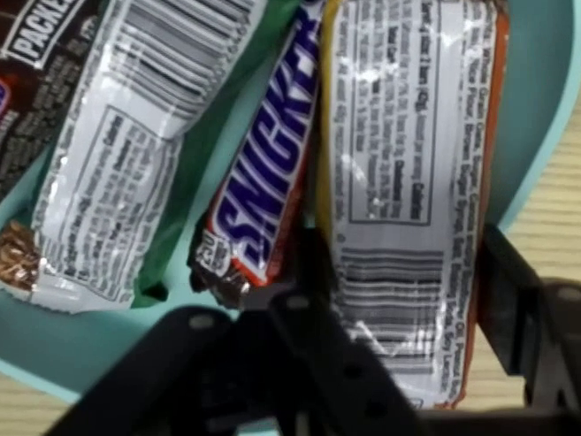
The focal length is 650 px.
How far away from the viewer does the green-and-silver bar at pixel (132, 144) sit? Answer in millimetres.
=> 158 mm
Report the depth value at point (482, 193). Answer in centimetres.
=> 14.4 cm
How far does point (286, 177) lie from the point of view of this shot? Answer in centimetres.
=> 16.0 cm
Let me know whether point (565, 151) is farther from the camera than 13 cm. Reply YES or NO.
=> YES
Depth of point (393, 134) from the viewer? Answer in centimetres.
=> 13.9 cm
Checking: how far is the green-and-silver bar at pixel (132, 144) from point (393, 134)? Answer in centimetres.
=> 6.4 cm
